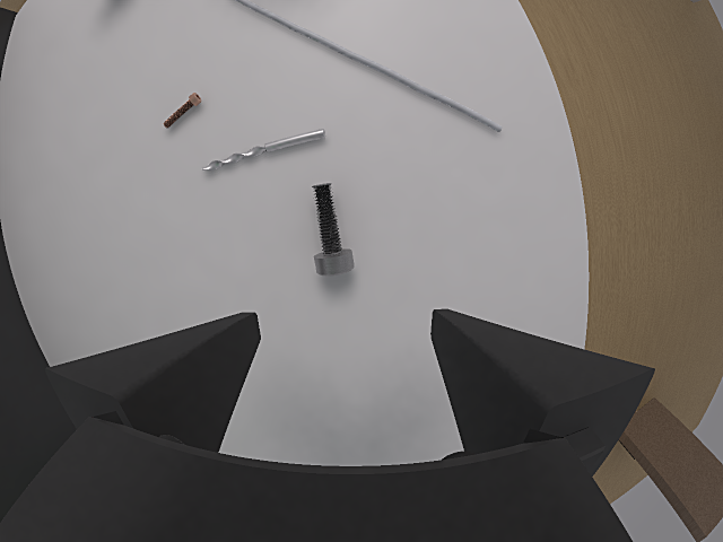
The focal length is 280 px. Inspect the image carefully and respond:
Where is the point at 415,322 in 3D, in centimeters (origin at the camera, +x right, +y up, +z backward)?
(3.7, -3.5, -18.9)

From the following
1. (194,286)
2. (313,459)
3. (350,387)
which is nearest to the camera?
(194,286)

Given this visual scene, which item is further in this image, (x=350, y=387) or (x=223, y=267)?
(x=350, y=387)

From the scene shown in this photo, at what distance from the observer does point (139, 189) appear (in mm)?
160

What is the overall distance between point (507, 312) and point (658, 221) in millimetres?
1435

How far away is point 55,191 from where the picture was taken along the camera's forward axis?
6.06 inches

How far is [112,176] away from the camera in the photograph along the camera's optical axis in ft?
0.511

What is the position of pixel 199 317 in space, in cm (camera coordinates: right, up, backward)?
(-12.3, -3.6, -18.8)

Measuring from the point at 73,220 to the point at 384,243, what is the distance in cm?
28.9

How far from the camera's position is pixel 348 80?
14.6cm

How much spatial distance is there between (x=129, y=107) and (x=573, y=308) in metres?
0.399

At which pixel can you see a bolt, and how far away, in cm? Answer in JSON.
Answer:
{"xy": [330, 237], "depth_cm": 15.7}

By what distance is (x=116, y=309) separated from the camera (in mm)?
187

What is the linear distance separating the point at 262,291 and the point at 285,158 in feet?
0.291

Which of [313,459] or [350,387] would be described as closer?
[350,387]

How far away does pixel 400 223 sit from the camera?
0.559ft

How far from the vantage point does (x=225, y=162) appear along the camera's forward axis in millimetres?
153

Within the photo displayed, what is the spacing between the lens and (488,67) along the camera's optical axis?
0.141 m
